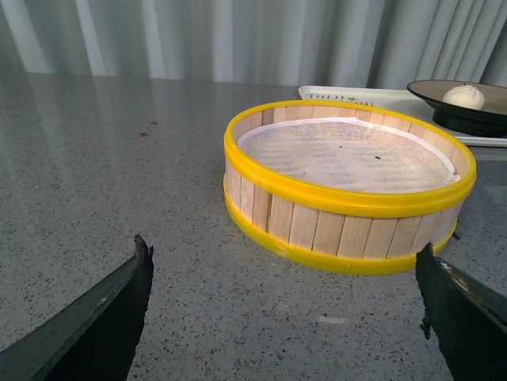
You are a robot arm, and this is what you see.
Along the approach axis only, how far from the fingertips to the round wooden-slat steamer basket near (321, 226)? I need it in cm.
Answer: 9.9
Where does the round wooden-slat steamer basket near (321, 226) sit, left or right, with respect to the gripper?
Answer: right
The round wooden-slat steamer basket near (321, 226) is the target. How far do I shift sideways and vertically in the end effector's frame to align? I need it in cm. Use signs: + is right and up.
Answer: [3.8, -5.7]
